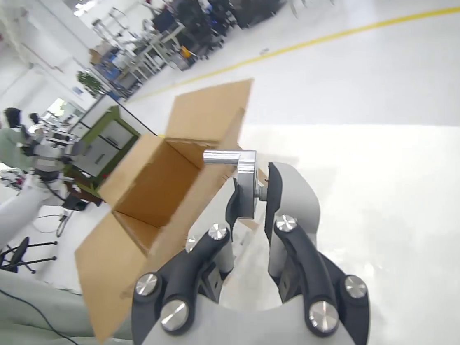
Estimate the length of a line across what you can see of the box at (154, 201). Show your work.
Physical size ≈ 47.6 cm
Opposite edges: (83, 294), (248, 80)
Size in pixels = √((248 − 83)² + (294 − 80)²) = 270 px
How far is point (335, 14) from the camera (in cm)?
209.6
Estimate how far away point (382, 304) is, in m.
0.249
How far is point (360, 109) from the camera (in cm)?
124.0
